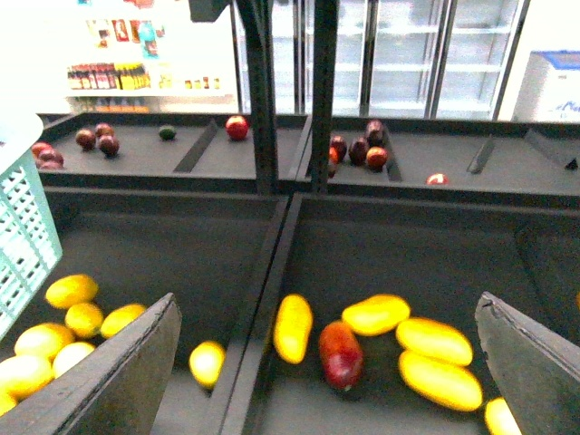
### Before grasping the basket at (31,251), does the gripper need to go left?
Yes

### What's the depth to the basket, in cm? Roughly is fine.
42

